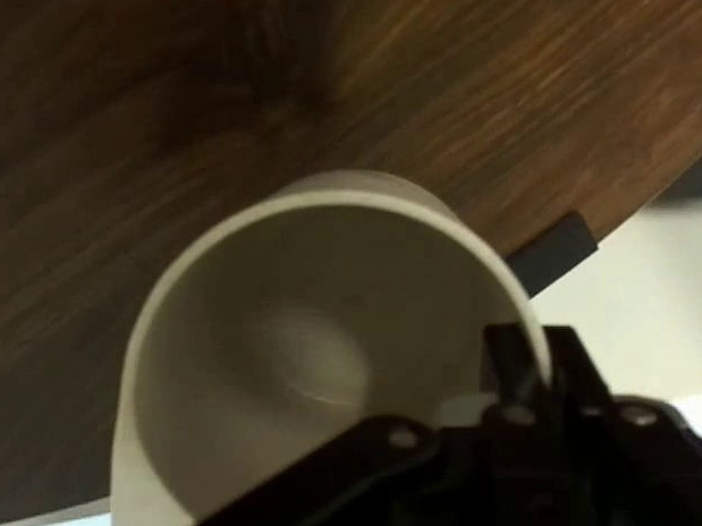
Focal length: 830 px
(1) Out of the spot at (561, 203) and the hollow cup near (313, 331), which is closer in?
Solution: the hollow cup near (313, 331)
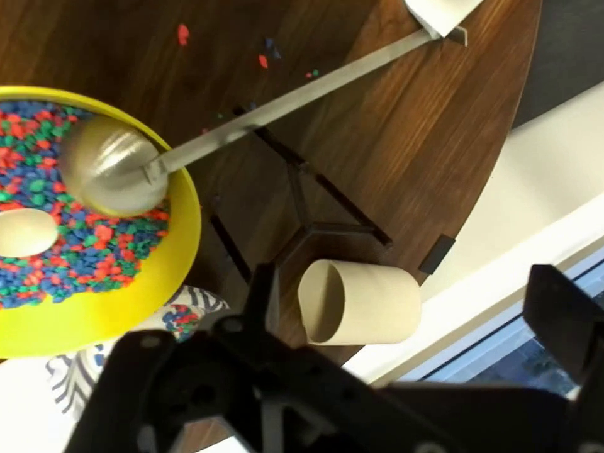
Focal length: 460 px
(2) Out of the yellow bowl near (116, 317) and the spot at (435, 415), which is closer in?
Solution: the spot at (435, 415)
